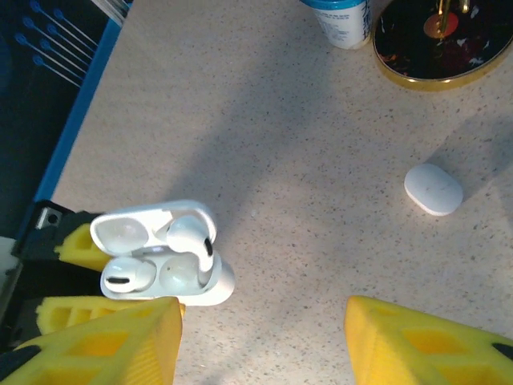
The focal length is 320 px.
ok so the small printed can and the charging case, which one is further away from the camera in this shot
The small printed can.
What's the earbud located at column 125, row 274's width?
15 millimeters.
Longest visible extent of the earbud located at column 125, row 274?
22 millimeters.
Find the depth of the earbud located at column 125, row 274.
133 millimeters.
